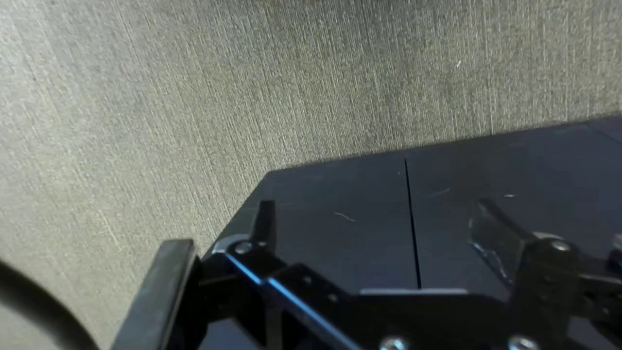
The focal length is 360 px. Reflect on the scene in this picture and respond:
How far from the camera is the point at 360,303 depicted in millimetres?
81

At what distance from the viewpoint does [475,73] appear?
2.559 feet

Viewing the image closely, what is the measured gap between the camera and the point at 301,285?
0.09 m

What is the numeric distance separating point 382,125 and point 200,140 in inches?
19.50

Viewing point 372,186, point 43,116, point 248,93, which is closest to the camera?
point 372,186

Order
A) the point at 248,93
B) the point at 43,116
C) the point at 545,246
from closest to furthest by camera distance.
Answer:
the point at 545,246, the point at 248,93, the point at 43,116

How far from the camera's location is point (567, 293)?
0.283 ft

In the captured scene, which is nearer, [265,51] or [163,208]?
[265,51]

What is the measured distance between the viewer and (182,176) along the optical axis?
1.05m

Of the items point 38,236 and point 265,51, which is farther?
point 38,236

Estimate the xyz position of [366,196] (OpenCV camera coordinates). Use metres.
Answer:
(0.095, 0.034, 0.610)

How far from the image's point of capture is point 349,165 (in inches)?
30.83

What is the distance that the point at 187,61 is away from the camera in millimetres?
907

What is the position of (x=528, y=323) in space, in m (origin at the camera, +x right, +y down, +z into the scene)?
(0.045, 0.030, 0.073)

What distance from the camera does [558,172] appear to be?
0.51 metres

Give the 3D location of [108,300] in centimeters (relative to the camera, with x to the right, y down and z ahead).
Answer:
(-76.8, 47.1, 135.2)

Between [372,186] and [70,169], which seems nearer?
[372,186]

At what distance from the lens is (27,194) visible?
1.21 m

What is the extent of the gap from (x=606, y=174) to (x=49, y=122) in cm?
133.0

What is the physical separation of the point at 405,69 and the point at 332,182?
0.32 meters

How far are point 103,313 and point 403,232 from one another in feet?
4.55

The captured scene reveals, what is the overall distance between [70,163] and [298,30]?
83.3 centimetres

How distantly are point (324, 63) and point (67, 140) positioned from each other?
82.2cm
